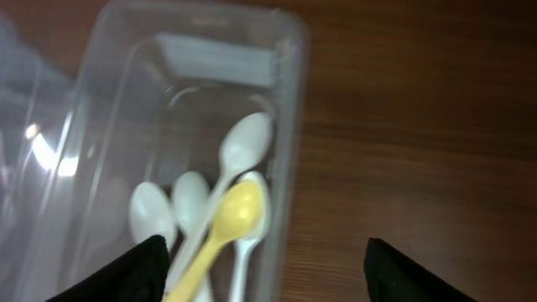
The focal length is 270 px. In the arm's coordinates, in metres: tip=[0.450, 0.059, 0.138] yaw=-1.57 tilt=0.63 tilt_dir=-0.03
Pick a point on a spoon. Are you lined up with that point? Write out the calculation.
Spoon: at (237, 215)
Where the gripper would land if lowered straight down: (263, 224)
Gap right in the picture: about -0.021 m
Gap up in the picture: about 0.007 m
Picture right, in the arm's axes = (cos(yaw), sin(yaw)) = (cos(-1.57), sin(-1.57)) = (0.001, -1.000)
Picture up, in the arm's axes = (-sin(yaw), cos(yaw)) = (1.000, 0.001)
Move = gap right * picture right + gap up * picture up = -0.021 * (0.001, -1.000) + 0.007 * (1.000, 0.001) = (0.007, 0.021) m
Goal = tip + move = (0.450, 0.059) + (0.007, 0.021) = (0.457, 0.080) m
Length of the move = sqrt(0.007^2 + 0.021^2) = 0.022 m
Lined up (within 0.02 m)? 0.022 >= 0.02, so no
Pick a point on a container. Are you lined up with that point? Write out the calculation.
Container: at (193, 65)
Where the gripper would land if lowered straight down: (263, 224)
Gap right in the picture: about -0.061 m
Gap up in the picture: about 0.133 m
Picture right, in the arm's axes = (cos(yaw), sin(yaw)) = (cos(-1.57), sin(-1.57)) = (0.001, -1.000)
Picture up, in the arm's axes = (-sin(yaw), cos(yaw)) = (1.000, 0.001)
Move = gap right * picture right + gap up * picture up = -0.061 * (0.001, -1.000) + 0.133 * (1.000, 0.001) = (0.133, 0.061) m
Goal = tip + move = (0.450, 0.059) + (0.133, 0.061) = (0.583, 0.120) m
Length of the move = sqrt(0.133^2 + 0.061^2) = 0.146 m
Lined up (within 0.02 m)? 0.146 >= 0.02, so no
